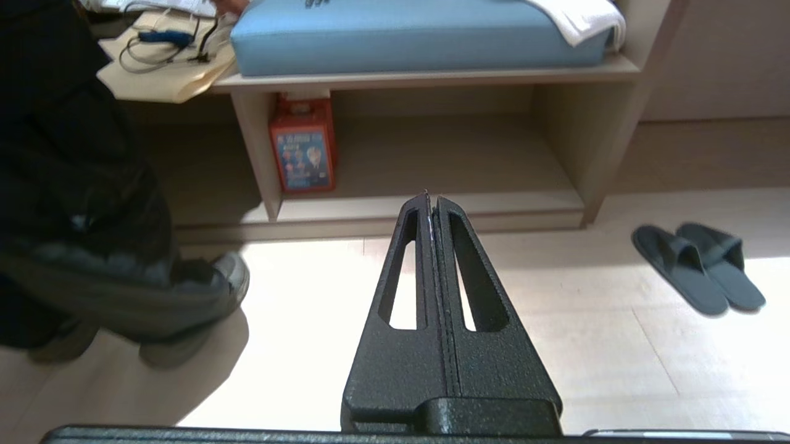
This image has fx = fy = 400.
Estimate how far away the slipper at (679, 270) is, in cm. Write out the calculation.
Actual size ~ 10.0 cm
Edge pixels: (668, 282), (698, 252)
Apparent size = sqrt((698 - 668)**2 + (282 - 252)**2) = 42 px
Depth = focal length * actual size / apparent size = 400 * 10.0 / 42 = 95.2 cm
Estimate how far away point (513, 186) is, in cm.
109.7
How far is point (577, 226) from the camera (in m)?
1.08
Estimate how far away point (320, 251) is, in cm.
103.4
